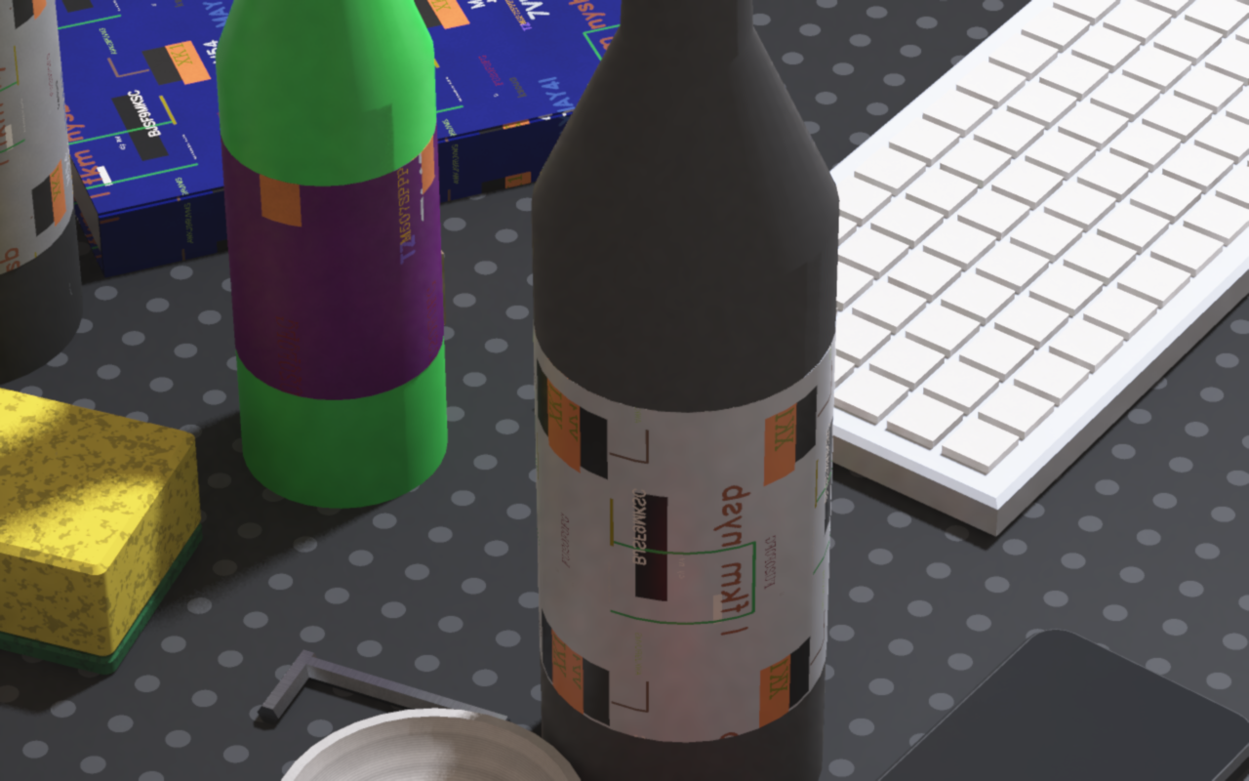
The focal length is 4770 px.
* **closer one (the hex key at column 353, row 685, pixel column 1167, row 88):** The hex key at column 353, row 685.
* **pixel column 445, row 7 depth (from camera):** 153 centimeters.
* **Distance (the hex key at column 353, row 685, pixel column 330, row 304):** 11 centimeters.
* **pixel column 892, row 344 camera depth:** 140 centimeters.
